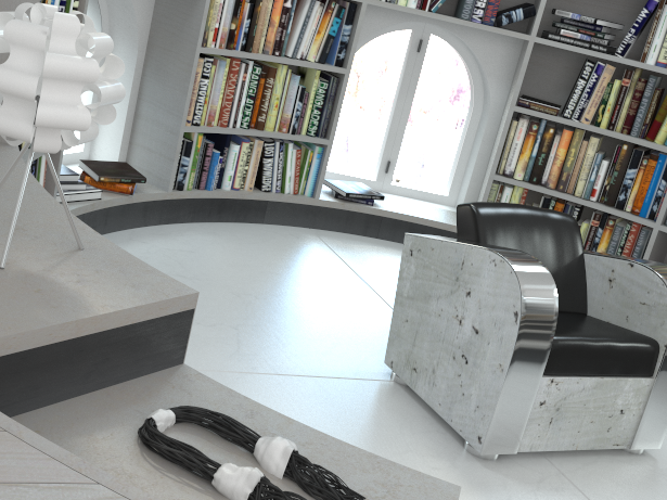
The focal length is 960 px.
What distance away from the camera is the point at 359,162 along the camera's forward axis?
32.4 meters

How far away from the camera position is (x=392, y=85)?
105ft

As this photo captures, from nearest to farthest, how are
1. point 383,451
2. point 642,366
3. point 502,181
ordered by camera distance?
point 383,451 → point 642,366 → point 502,181

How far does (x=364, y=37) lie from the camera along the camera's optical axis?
5.43 m

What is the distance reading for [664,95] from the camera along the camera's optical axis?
17.5ft

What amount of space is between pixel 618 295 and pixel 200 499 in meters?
2.34

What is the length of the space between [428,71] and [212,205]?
28.0 meters

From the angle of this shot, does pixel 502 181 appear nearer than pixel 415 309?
No

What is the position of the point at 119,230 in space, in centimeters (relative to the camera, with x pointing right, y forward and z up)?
(-102, 452, 9)

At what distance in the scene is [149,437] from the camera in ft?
5.73

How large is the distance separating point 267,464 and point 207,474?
133 mm

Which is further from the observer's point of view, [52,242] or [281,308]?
[281,308]

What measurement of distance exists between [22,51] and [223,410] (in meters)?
0.83

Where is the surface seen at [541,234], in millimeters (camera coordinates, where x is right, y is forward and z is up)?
(783, 3683, 58)

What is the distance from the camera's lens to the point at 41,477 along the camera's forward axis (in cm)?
128

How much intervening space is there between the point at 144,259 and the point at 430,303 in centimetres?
142

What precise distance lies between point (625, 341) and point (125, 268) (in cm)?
193

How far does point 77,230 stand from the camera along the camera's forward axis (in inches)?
89.2

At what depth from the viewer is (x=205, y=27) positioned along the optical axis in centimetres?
452

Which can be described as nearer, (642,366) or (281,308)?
(642,366)

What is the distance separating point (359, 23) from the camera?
503 cm

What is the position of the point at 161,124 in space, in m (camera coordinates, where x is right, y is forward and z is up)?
(-0.85, 4.70, 0.62)

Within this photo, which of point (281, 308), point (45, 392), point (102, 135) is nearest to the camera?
point (45, 392)
